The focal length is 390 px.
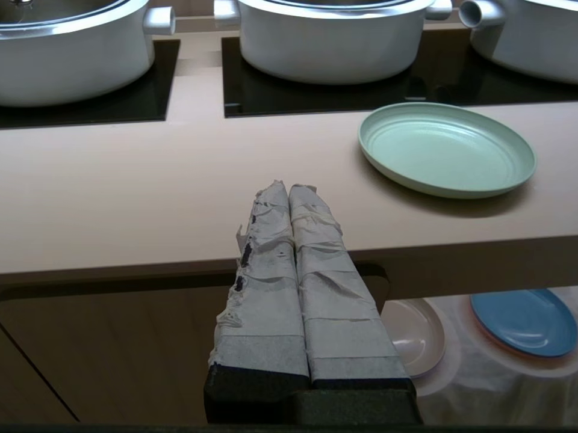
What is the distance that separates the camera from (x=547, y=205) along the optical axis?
1.427 feet

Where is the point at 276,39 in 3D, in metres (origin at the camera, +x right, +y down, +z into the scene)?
(-0.020, -0.271, 0.600)

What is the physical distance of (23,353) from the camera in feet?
1.33

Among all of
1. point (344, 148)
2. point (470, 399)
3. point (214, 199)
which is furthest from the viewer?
point (470, 399)

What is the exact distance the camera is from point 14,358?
0.40 metres

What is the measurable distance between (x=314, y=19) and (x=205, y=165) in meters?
0.27

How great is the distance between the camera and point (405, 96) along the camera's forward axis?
62.5 cm

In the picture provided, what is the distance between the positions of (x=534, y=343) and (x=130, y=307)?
755mm

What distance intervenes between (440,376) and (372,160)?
0.47m

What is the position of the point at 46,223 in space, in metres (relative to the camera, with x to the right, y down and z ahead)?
(-0.250, 0.007, 0.382)

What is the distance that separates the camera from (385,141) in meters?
0.52

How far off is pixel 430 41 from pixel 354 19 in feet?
1.06

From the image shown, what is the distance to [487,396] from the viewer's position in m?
0.72

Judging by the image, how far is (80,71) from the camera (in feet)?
1.77

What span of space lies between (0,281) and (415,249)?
389 mm

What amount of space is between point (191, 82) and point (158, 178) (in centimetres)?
26.3

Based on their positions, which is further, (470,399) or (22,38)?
(470,399)

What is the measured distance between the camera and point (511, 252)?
1.329 ft

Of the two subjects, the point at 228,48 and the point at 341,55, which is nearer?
the point at 341,55

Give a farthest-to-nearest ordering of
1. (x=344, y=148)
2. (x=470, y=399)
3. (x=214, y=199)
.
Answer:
(x=470, y=399) > (x=344, y=148) > (x=214, y=199)

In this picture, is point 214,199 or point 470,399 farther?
point 470,399

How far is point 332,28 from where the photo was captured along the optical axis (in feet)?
1.83

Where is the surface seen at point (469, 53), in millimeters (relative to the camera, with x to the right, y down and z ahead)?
(335, -303, 760)
